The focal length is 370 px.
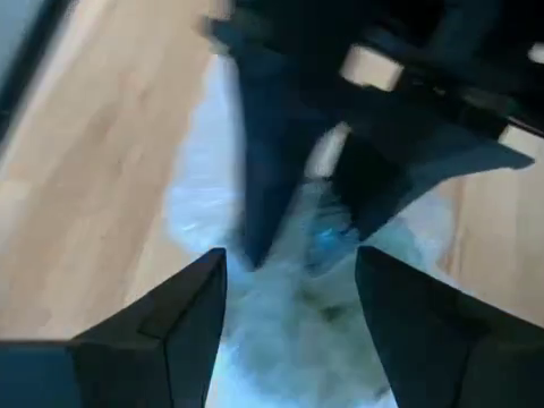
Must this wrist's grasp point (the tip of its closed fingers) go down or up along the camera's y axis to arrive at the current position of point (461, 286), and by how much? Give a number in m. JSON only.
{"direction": "down", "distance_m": 0.039}

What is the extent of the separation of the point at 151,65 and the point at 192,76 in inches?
1.07

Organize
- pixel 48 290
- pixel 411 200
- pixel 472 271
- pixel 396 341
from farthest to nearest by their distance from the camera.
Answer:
pixel 472 271, pixel 48 290, pixel 411 200, pixel 396 341

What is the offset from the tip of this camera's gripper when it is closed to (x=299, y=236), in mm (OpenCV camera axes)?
(2, -8, 20)

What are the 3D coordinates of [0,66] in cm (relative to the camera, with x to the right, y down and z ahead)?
(-16.6, -8.4, 21.8)

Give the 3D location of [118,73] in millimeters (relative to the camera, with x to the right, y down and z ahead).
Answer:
(-99, -84, 234)

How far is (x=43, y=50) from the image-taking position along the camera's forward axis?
0.743 ft

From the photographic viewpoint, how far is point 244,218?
113 millimetres

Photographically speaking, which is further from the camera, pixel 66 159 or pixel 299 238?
pixel 66 159

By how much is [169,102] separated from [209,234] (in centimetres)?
9.0

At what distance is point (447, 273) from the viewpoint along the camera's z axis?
0.262 meters

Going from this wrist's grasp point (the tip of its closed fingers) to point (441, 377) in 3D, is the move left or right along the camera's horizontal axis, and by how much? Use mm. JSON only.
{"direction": "right", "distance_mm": 24}

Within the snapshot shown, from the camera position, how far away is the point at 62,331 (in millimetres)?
192

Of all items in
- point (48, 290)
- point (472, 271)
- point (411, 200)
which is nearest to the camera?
point (411, 200)

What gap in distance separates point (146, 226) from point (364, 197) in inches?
5.59

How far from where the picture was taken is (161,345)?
0.055 meters

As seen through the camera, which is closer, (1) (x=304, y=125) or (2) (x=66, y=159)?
(1) (x=304, y=125)

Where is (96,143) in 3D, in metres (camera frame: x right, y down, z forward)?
(-0.107, -0.037, 0.220)

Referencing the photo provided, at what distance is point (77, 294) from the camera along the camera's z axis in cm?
19.8

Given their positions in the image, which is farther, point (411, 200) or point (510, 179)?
point (510, 179)

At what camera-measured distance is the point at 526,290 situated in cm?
27.7

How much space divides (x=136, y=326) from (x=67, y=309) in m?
0.165

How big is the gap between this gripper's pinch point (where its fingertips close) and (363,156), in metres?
0.045

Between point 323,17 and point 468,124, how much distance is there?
0.190 ft

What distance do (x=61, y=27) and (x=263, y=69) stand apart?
21.9 centimetres

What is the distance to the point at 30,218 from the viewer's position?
201 mm

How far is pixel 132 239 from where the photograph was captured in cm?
21.2
